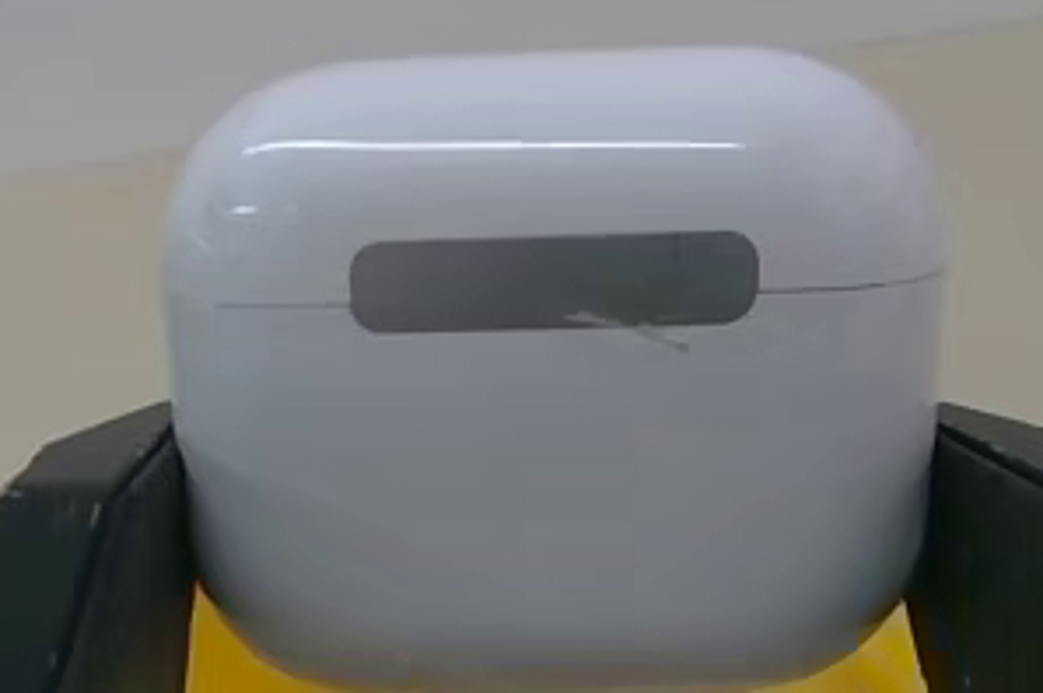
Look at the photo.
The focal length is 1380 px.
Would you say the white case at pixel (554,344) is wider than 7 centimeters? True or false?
False
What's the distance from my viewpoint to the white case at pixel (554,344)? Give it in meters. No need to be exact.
0.08
